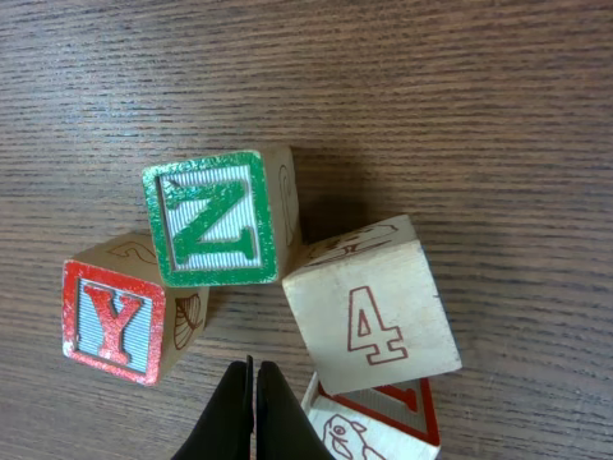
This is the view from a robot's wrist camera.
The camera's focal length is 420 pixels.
width check, the green-print cube vs 2 inches: is it wider

nope

Find the distance between the green-print cube and the camera. Round it.

about 4 inches

